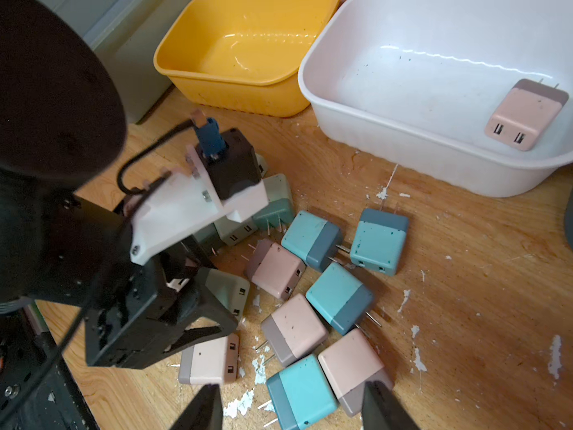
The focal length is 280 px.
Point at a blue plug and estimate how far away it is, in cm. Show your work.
Location: (300, 396)
Edges: (274, 408), (328, 382)
Size in the image = sqrt((328 - 274)^2 + (408 - 382)^2) = 60 px
Actual size ≈ 4.5 cm
Depth = focal length * actual size / size in the image = 280 * 4.5 / 60 = 21.0 cm
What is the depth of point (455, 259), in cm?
23.7
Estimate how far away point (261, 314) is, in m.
0.270
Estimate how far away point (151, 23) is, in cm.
39.4
